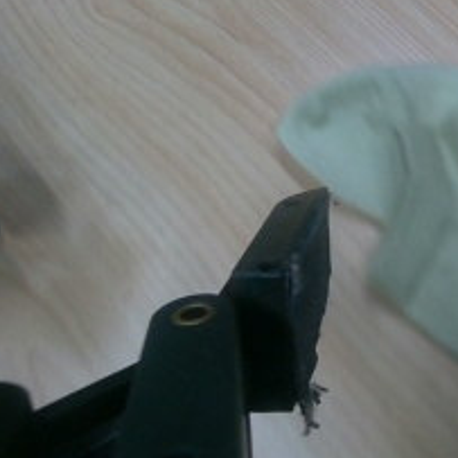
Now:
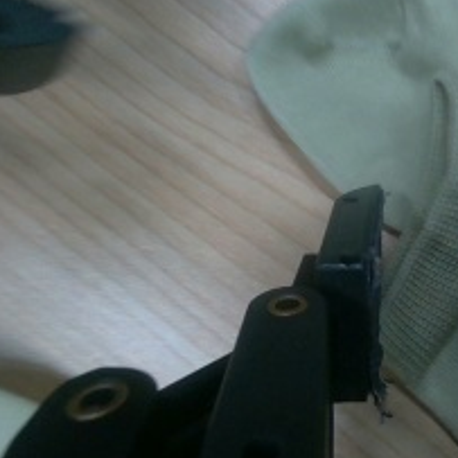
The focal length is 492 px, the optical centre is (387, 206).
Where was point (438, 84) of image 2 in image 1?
moved
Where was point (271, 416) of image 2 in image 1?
on the gripper
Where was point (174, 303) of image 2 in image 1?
out of view
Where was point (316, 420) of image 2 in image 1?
on the gripper
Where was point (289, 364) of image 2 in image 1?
on the gripper
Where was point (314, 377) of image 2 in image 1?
on the gripper
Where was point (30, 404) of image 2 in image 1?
out of view
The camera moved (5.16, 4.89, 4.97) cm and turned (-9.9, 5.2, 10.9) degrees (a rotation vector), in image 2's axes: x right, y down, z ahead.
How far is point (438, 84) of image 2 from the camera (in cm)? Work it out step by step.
In image 1: it moved, so can't triangulate
Depth by eye: about 10.3 cm
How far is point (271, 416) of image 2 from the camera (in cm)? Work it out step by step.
In image 1: it moves with the camera, so can't triangulate
Depth by eye: about 4.9 cm
